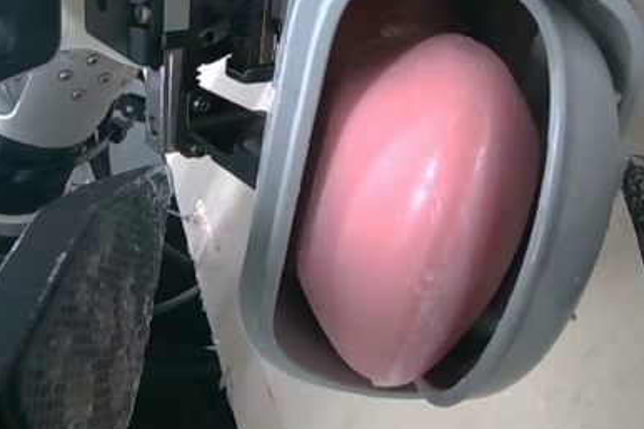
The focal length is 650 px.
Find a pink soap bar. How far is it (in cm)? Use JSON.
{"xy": [414, 199], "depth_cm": 6.6}
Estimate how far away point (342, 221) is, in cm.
7.4
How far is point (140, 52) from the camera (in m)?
0.163
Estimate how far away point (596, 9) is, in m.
0.078
